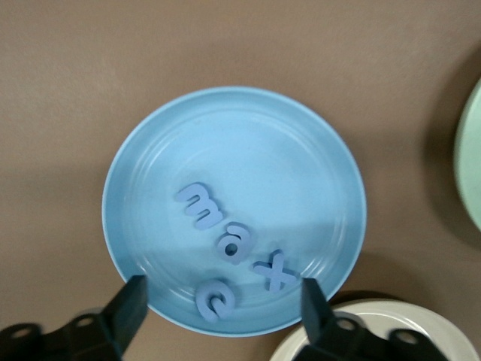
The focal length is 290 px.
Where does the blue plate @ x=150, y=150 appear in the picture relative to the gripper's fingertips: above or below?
above
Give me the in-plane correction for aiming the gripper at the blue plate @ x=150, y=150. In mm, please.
left 59 and up 82
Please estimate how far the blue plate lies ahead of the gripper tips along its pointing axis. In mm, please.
61
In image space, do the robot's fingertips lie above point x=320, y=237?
no
